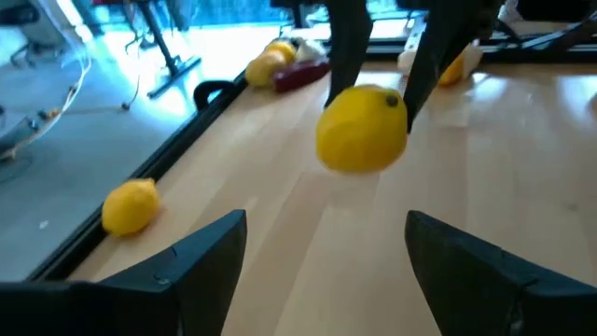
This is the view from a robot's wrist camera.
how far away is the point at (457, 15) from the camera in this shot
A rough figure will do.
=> 142 mm
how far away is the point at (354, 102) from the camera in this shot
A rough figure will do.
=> 150 mm
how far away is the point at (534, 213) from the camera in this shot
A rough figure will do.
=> 287 mm
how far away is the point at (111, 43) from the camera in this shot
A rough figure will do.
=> 3843 mm
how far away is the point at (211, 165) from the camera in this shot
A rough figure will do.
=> 422 mm
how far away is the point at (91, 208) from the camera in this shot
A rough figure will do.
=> 1680 mm
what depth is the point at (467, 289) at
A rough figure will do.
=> 73 mm
